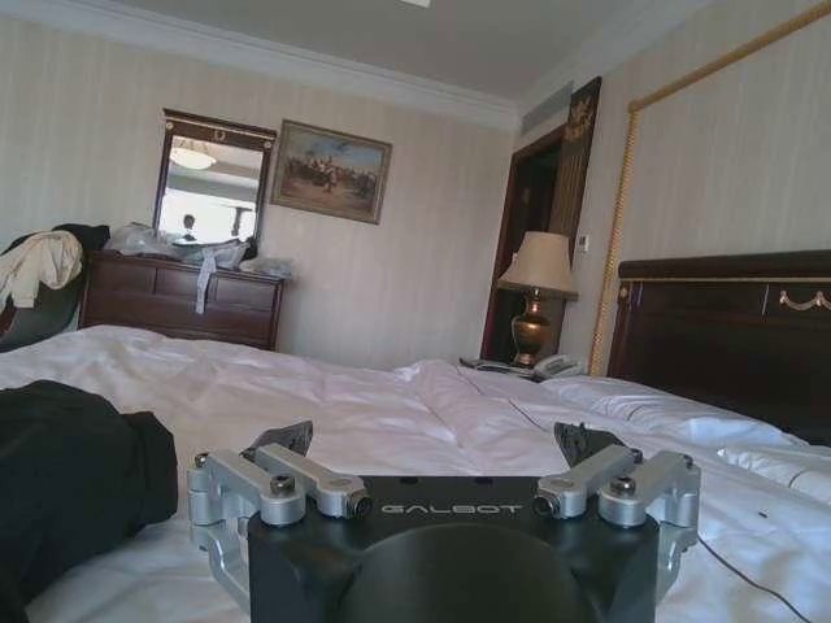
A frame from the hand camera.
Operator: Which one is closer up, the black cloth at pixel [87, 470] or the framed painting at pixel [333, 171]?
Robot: It looks like the black cloth is nearer.
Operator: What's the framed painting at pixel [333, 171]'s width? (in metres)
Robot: About 0.795 m across.
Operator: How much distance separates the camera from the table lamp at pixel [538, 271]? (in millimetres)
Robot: 2609 mm or so.
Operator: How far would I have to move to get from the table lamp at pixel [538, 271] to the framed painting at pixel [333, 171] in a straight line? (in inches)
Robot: About 74.2 in apart.
